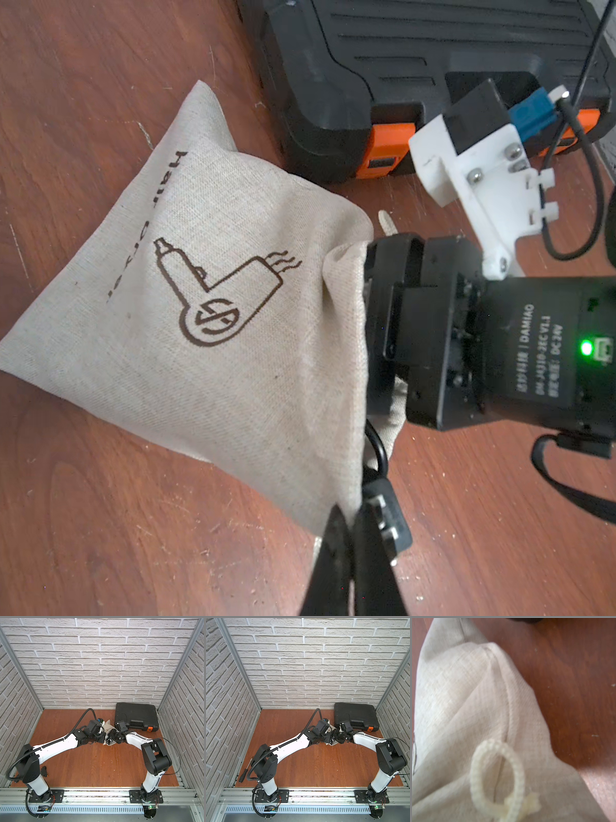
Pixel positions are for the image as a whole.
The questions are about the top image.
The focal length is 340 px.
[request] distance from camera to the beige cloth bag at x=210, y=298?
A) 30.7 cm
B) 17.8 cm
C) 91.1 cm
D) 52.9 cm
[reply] B)
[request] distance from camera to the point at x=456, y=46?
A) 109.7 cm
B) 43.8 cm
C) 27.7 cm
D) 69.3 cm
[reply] C)
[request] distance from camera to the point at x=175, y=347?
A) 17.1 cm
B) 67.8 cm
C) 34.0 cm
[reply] A)
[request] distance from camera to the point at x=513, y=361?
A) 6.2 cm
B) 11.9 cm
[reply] B)
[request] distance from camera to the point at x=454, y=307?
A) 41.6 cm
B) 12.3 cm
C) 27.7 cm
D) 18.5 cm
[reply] B)
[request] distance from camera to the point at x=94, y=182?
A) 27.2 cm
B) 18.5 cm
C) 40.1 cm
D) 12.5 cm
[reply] A)
